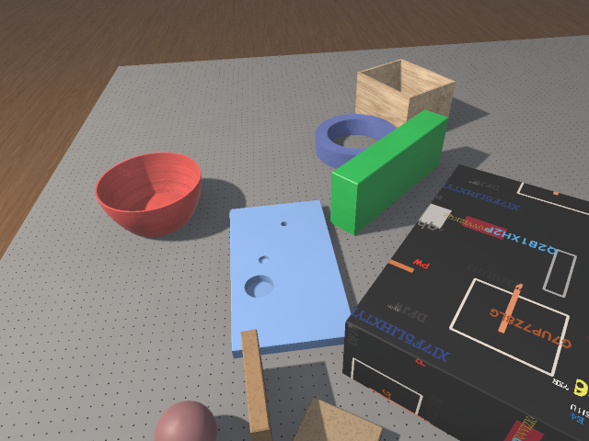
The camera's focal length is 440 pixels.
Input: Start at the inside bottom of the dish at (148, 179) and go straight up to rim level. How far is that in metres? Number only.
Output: 0.045
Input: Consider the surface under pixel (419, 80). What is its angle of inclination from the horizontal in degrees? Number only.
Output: 90
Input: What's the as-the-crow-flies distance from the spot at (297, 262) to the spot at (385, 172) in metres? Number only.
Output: 0.128
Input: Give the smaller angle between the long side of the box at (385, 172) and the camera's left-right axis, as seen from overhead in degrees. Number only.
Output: 47
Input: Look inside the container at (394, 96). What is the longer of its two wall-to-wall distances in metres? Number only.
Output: 0.098
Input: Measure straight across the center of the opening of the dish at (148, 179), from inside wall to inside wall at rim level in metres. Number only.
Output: 0.105
